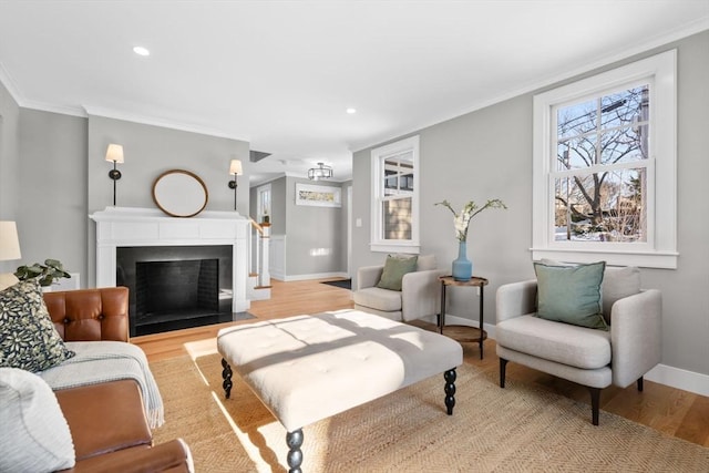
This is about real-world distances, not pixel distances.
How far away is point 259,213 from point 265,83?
5.95m

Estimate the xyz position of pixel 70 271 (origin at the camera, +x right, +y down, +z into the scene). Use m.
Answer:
(-3.17, 0.40, 3.72)

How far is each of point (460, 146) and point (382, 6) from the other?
1975 millimetres

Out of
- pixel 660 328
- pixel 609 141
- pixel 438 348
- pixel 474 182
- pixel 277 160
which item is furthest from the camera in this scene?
pixel 277 160

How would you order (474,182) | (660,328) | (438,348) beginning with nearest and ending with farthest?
(438,348) < (660,328) < (474,182)

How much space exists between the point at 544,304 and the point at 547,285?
0.13 meters

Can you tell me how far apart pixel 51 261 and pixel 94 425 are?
5.73ft

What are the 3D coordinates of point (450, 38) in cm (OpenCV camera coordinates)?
(69, -143, 241)

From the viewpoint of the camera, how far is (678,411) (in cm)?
196

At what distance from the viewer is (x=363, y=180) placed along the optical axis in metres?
5.20

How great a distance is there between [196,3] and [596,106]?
10.2 ft

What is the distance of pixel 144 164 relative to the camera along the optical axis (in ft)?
13.1

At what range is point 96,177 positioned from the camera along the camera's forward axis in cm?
374

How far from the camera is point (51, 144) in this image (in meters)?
3.64

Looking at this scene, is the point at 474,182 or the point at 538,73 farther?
the point at 474,182

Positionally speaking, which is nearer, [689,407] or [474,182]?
[689,407]

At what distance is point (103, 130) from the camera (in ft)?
12.3

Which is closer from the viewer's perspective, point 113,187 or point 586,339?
point 586,339

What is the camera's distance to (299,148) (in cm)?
549

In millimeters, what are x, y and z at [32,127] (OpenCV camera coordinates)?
(-3418, -1153, 3545)

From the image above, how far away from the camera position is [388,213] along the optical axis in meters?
4.88

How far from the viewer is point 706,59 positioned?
2.18 m

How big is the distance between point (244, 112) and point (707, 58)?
3.94 metres
